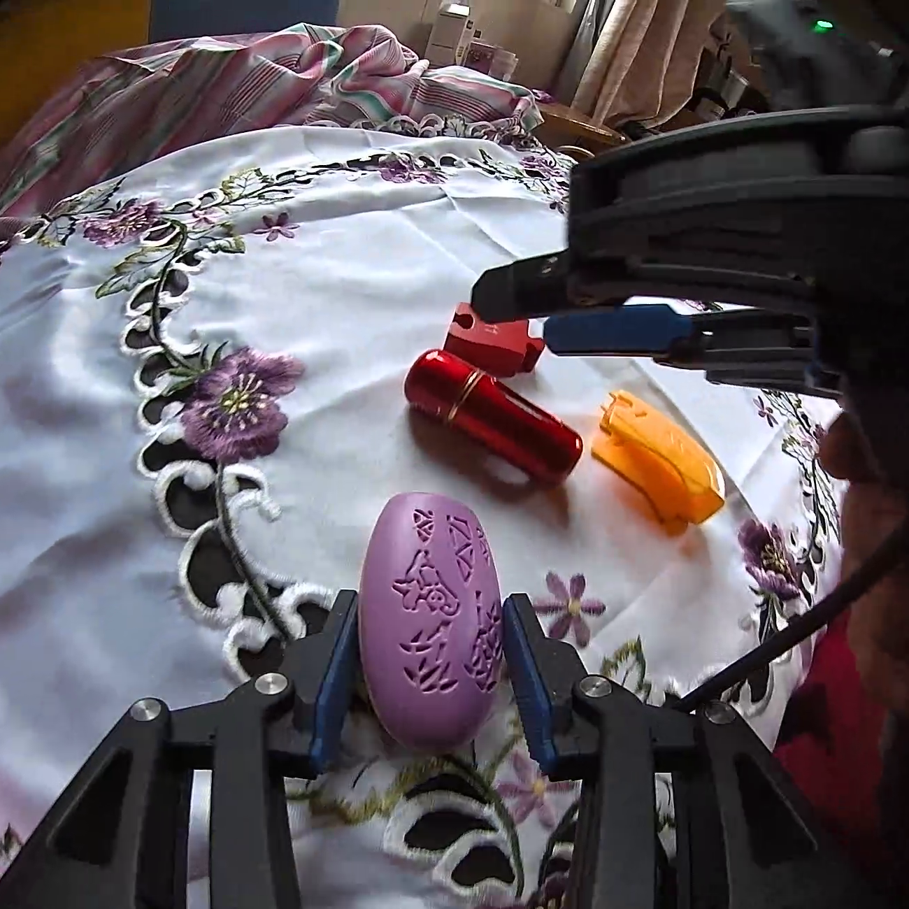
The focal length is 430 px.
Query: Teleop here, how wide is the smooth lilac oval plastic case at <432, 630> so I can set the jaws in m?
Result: 0.037m
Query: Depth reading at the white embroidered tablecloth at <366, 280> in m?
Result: 0.212m
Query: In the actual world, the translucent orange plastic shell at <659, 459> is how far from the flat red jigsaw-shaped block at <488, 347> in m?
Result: 0.091m
